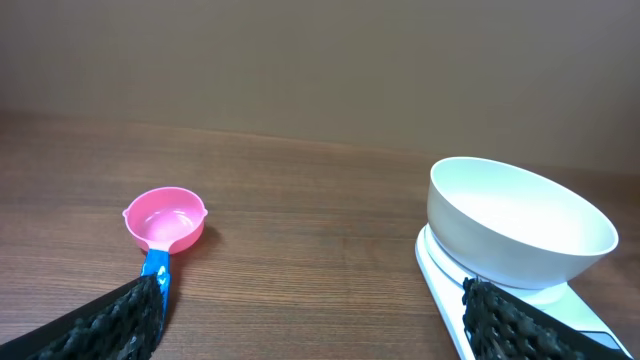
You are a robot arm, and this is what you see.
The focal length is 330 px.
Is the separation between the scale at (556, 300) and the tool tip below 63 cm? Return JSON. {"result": true}
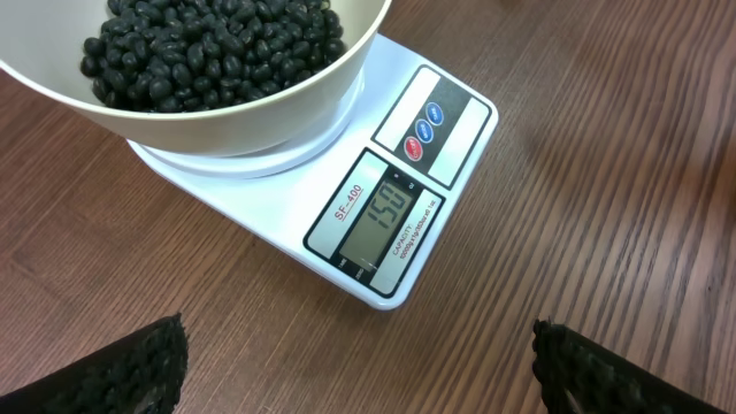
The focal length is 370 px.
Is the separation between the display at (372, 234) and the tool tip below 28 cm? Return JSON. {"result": true}
